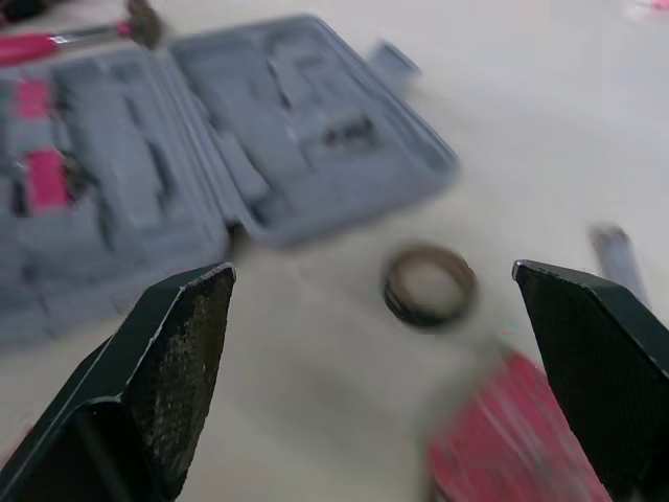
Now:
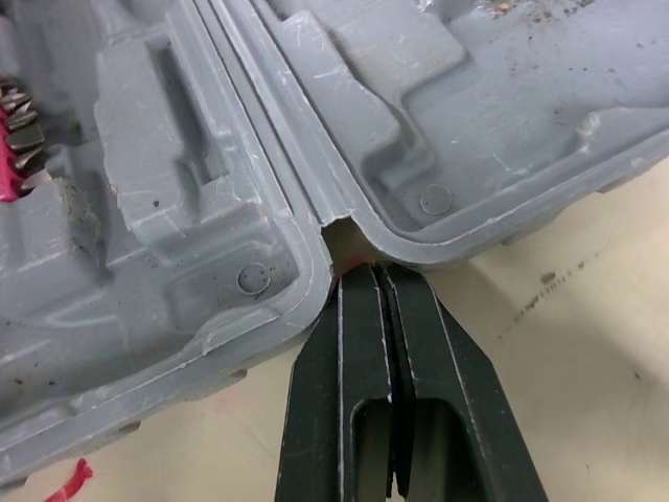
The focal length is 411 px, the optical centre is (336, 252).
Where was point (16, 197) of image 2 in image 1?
moved
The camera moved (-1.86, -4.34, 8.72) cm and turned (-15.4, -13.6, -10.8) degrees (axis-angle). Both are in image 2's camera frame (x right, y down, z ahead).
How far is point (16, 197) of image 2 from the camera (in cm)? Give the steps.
In image 1: it moved, so can't triangulate
Estimated depth ≈ 10.3 cm
